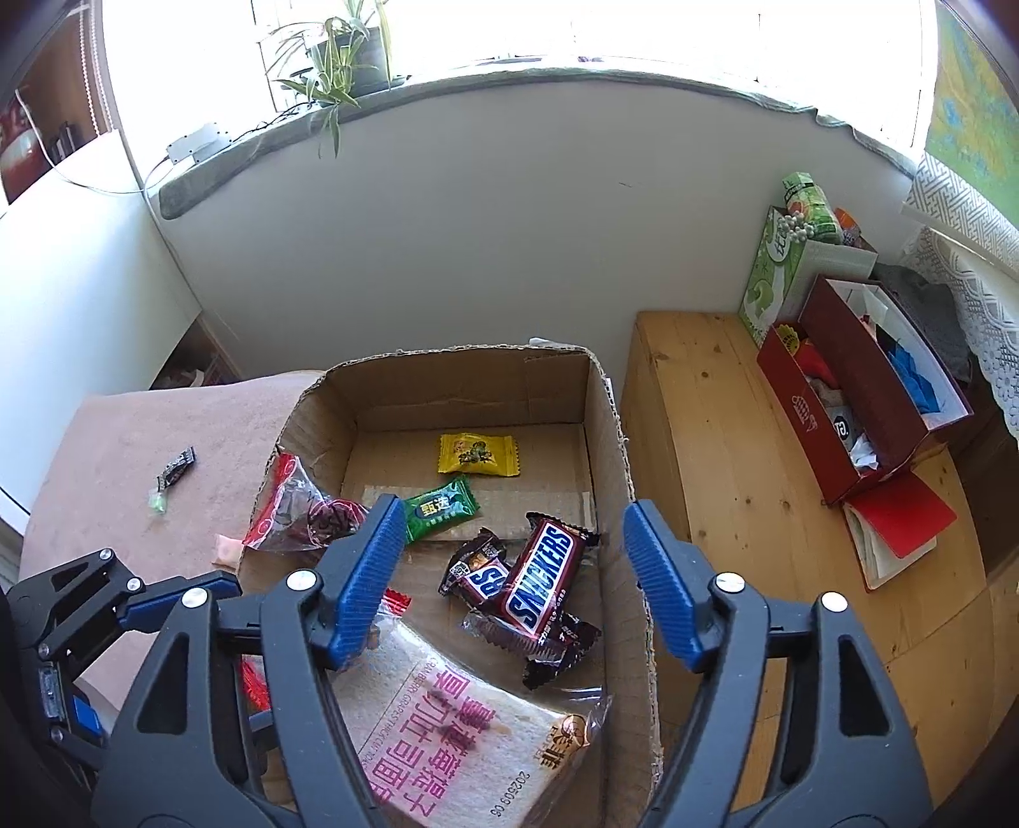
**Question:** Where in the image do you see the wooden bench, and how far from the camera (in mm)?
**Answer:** (732, 446), 512 mm

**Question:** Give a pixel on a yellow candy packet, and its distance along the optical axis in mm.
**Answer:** (478, 454), 227 mm

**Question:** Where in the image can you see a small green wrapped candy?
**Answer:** (440, 507)

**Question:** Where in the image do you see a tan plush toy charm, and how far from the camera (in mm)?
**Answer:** There isn't a tan plush toy charm in this view.

